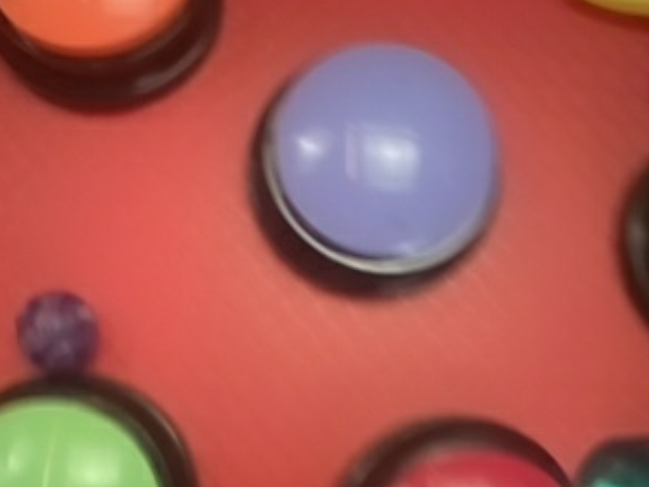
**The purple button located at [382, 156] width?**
about 7.5 cm

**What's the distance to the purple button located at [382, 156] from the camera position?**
about 22.5 cm

